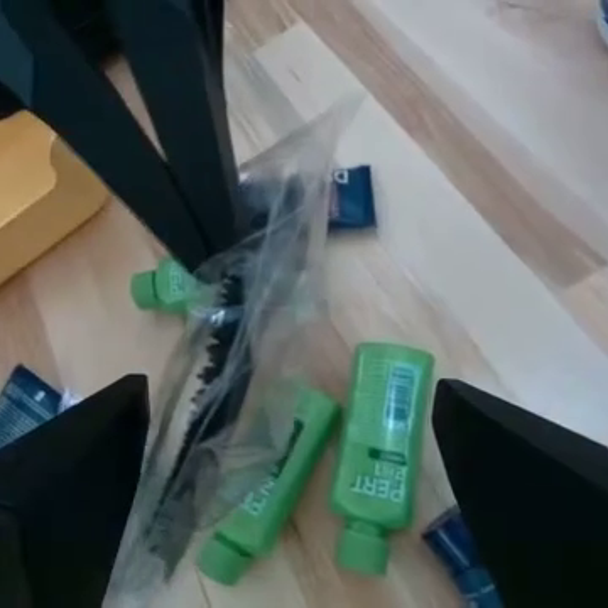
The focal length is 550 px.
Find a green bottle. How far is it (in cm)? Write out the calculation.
Location: (392, 369)
Edges: (361, 571), (396, 344)
Size in pixels = √((396 − 361)² + (571 − 344)²) = 230 px
True size ≈ 10.0 cm
Distance = focal length × true size / size in pixels = 550 × 10.0 / 230 = 23.9 cm
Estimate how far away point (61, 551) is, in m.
0.070
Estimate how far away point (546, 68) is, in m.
0.321
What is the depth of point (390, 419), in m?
0.246
